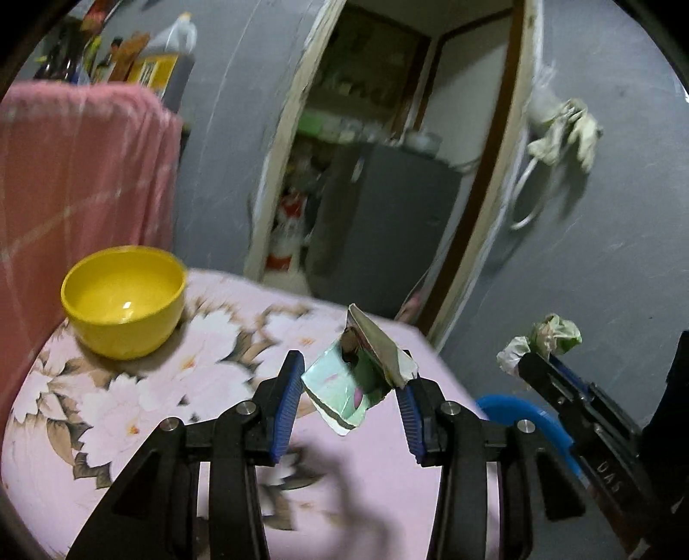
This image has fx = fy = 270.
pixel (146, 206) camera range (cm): 32.8
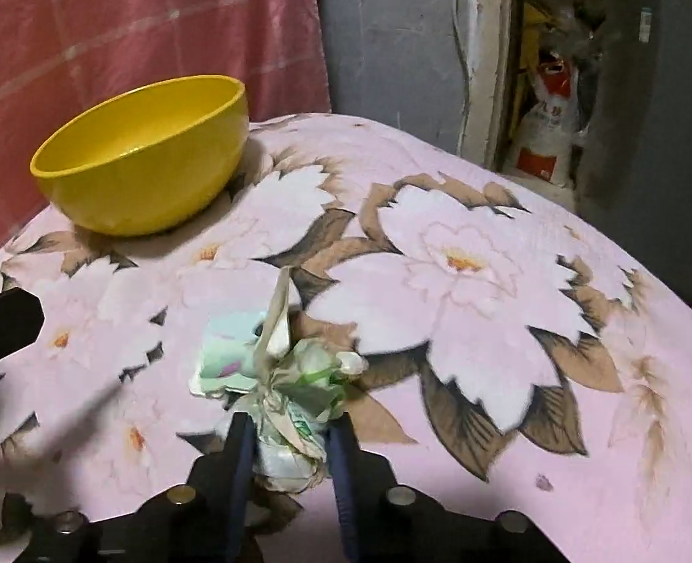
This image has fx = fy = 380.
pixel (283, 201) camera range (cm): 18.9
